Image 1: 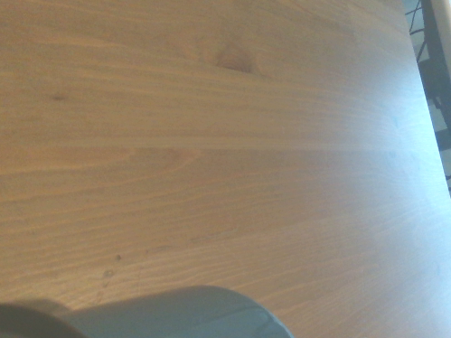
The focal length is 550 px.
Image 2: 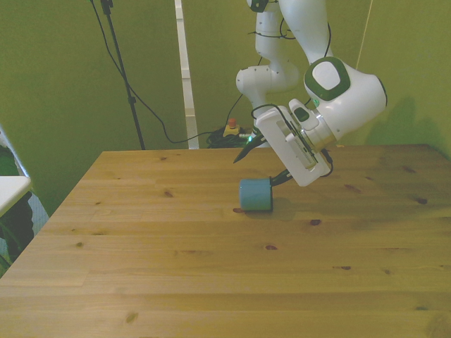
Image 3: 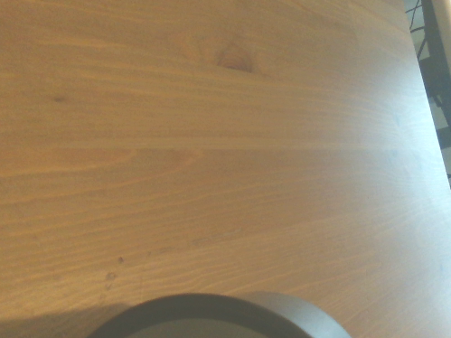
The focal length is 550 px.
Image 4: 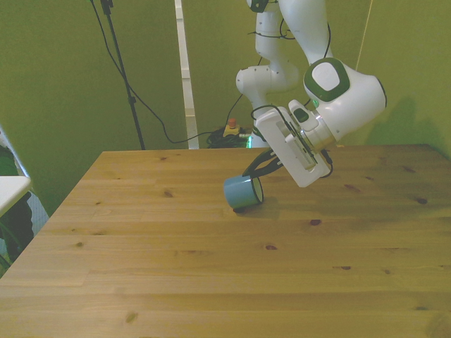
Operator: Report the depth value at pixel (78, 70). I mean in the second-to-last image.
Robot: Approx. 22.2 cm.
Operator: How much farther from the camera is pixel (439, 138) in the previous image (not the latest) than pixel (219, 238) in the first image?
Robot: 50.0 cm.
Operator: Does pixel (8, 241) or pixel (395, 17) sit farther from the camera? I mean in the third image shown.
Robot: Pixel (395, 17).
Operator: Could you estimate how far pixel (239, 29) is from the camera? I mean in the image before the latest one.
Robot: Approx. 32.9 cm.
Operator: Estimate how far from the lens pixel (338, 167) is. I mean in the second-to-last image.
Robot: Approx. 38.9 cm.
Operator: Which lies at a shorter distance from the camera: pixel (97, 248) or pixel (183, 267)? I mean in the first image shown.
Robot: Pixel (97, 248).
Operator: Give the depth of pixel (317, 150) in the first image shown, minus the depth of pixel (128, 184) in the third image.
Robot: 14.7 cm.
